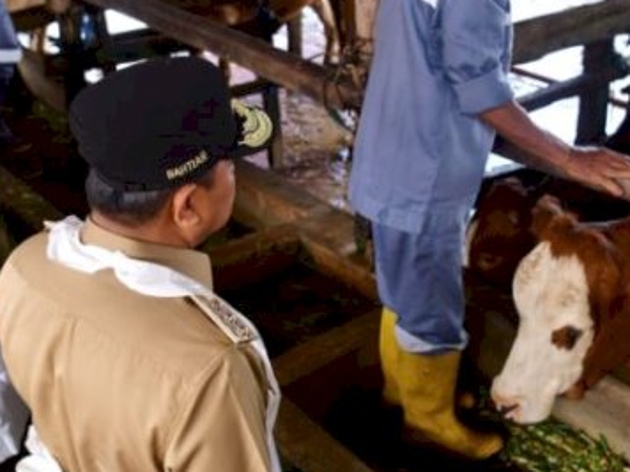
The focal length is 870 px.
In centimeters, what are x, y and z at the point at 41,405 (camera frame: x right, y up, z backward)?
(-54, -33, -170)

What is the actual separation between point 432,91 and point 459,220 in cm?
46

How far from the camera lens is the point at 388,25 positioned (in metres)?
2.72

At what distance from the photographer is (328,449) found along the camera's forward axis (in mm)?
2880

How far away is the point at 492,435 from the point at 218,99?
7.58 feet

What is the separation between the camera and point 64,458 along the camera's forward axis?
1740mm

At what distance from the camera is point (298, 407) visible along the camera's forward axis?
10.7 feet

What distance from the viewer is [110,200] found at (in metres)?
1.51

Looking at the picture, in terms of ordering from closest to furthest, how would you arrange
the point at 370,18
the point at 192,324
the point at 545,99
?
the point at 192,324
the point at 370,18
the point at 545,99

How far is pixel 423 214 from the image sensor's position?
2797 millimetres

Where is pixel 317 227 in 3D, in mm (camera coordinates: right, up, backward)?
(14, 44, -4376)

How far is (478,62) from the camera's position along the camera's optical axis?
2.53m

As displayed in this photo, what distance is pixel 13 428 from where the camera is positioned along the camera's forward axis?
104 inches

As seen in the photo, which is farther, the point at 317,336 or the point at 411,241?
the point at 317,336

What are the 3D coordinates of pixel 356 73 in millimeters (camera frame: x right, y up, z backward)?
(162, 630, -3364)

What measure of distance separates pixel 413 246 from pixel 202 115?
4.94ft

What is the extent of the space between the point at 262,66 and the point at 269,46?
0.11 meters

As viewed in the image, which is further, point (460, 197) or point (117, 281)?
point (460, 197)

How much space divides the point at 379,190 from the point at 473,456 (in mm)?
1214

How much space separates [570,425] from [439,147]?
1.36 metres

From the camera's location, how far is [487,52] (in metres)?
2.52

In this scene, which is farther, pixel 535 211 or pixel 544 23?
pixel 544 23

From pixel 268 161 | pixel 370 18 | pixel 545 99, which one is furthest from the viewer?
pixel 268 161
